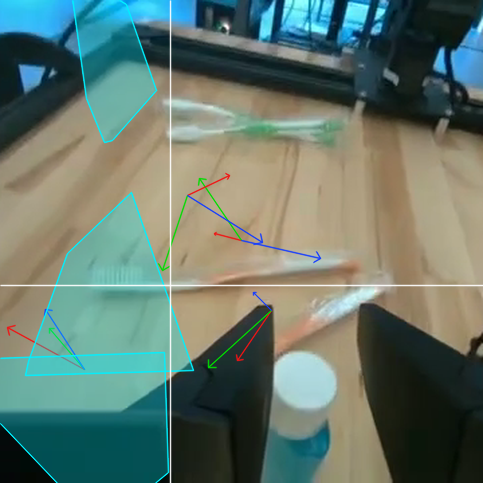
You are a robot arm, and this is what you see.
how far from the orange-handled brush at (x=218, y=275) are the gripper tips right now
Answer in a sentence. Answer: The orange-handled brush at (x=218, y=275) is located 19.3 cm from the end effector's fingertips.
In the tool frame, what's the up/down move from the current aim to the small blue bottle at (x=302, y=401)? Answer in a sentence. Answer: The up/down offset of the small blue bottle at (x=302, y=401) from the tool axis, in the gripper's frame, is 3.9 cm down.
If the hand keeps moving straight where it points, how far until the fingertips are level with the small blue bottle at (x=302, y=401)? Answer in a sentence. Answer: Counting only the direction the gripper points, the small blue bottle at (x=302, y=401) is ahead of the jaw tips by 1.7 cm.
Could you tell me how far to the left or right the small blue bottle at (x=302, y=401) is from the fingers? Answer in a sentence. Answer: The lateral shift required before the jaws line up with the small blue bottle at (x=302, y=401) is 0.3 cm to the left.
